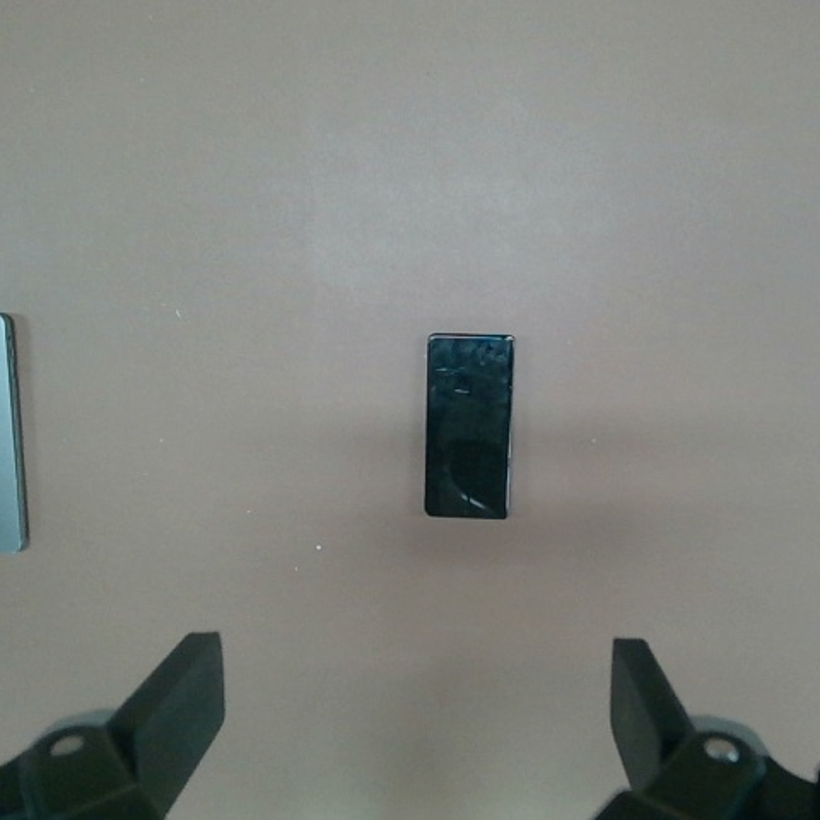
Question: State the distance between the gripper fingertips and the phone at (468, 392). Use cm.
Answer: The phone at (468, 392) is 39.7 cm away.

